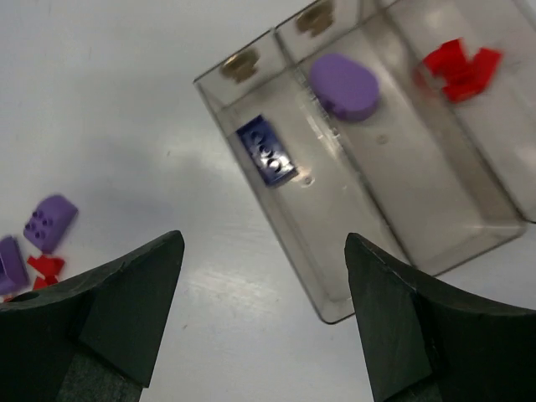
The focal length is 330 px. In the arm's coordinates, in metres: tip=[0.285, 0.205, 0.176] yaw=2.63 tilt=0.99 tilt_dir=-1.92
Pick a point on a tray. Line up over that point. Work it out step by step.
Tray: at (335, 312)
Where the gripper would land: (313, 235)
Error right in the picture ≈ 0.022 m
Error up in the picture ≈ -0.062 m
Picture right, in the arm's axes = (cos(yaw), sin(yaw)) = (cos(2.63), sin(2.63)) = (-0.872, 0.490)
Picture up, in the arm's axes = (-sin(yaw), cos(yaw)) = (-0.490, -0.872)
Move = error right × picture right + error up × picture up = 0.022 × (-0.872, 0.490) + (-0.062) × (-0.490, -0.872) = (0.011, 0.065) m
Target = tip + move = (0.285, 0.205) + (0.011, 0.065) = (0.296, 0.270) m
Length of the move = √(0.011² + 0.065²) = 0.066 m
Already lined up (within 0.02 m)? 0.066 ≥ 0.02, so no
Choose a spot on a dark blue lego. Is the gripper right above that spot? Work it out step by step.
Dark blue lego: at (266, 151)
Where the gripper would land: (313, 235)
Error right in the picture ≈ -0.041 m
Error up in the picture ≈ 0.079 m
Picture right, in the arm's axes = (cos(yaw), sin(yaw)) = (cos(2.63), sin(2.63)) = (-0.872, 0.490)
Picture up, in the arm's axes = (-sin(yaw), cos(yaw)) = (-0.490, -0.872)
Move = error right × picture right + error up × picture up = -0.041 × (-0.872, 0.490) + 0.079 × (-0.490, -0.872) = (-0.003, -0.089) m
Target = tip + move = (0.285, 0.205) + (-0.003, -0.089) = (0.282, 0.116) m
Length of the move = √((-0.003)² + (-0.089)²) = 0.089 m
Lined up (within 0.02 m)? 0.089 ≥ 0.02, so no
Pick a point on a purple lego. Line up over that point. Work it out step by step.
Purple lego: at (343, 86)
Where the gripper would land: (313, 235)
Error right in the picture ≈ 0.032 m
Error up in the picture ≈ 0.126 m
Picture right, in the arm's axes = (cos(yaw), sin(yaw)) = (cos(2.63), sin(2.63)) = (-0.872, 0.490)
Picture up, in the arm's axes = (-sin(yaw), cos(yaw)) = (-0.490, -0.872)
Move = error right × picture right + error up × picture up = 0.032 × (-0.872, 0.490) + 0.126 × (-0.490, -0.872) = (-0.090, -0.094) m
Target = tip + move = (0.285, 0.205) + (-0.090, -0.094) = (0.195, 0.111) m
Length of the move = √((-0.090)² + (-0.094)²) = 0.130 m
Already lined up (within 0.02 m)? 0.130 ≥ 0.02, so no
